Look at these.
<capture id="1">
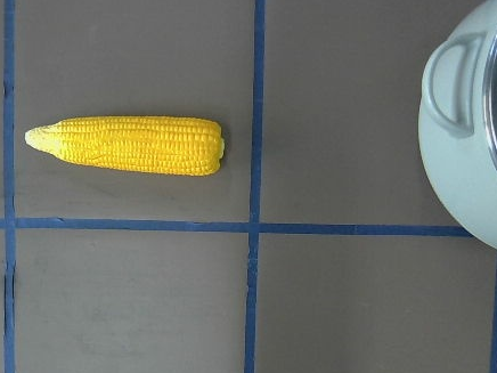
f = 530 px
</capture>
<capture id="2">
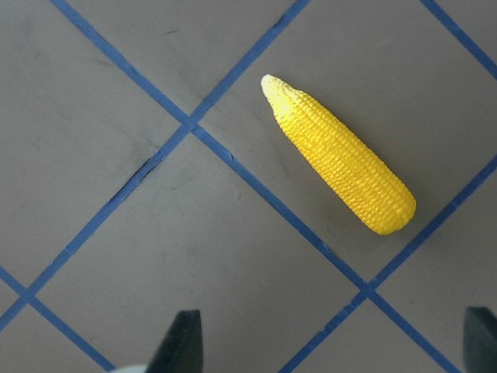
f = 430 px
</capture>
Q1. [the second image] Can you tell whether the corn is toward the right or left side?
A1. right

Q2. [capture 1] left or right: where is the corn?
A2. left

